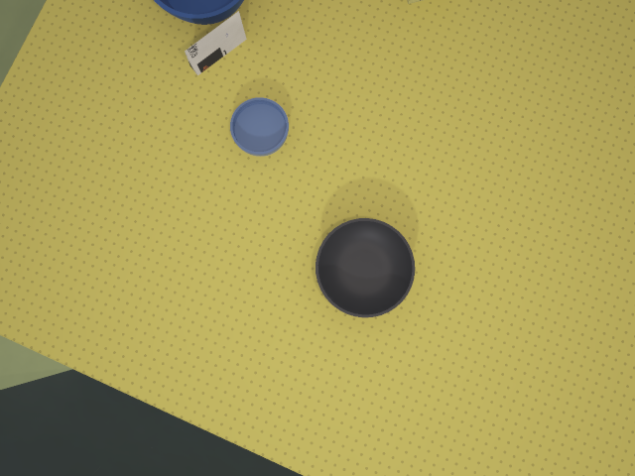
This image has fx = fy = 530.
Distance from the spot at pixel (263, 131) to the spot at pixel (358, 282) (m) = 0.198
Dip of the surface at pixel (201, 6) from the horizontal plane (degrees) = 0
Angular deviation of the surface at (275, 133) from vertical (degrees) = 90
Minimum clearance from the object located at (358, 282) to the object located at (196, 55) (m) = 0.235
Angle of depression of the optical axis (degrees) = 83
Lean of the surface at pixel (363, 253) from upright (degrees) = 90
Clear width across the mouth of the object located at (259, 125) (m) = 0.059
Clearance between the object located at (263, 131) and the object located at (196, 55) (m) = 0.062
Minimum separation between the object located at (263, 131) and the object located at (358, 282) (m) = 0.109
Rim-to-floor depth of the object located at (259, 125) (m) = 0.010
